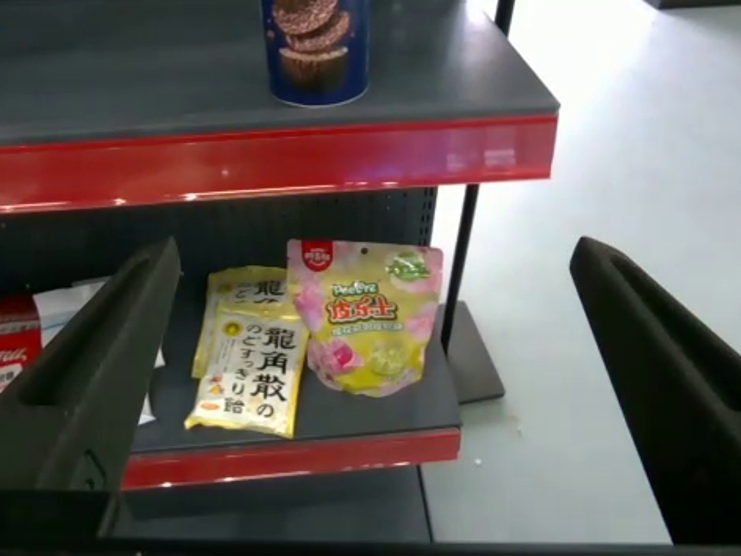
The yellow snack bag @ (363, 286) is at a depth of 58.2 cm.
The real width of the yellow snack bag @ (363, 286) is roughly 15.6 cm.
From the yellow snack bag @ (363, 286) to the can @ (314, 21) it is 33.6 cm.
